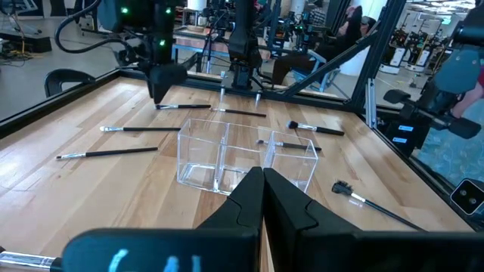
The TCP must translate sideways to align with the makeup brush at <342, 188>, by 14.5cm to the right.
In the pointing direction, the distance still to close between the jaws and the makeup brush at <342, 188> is 24.2cm.
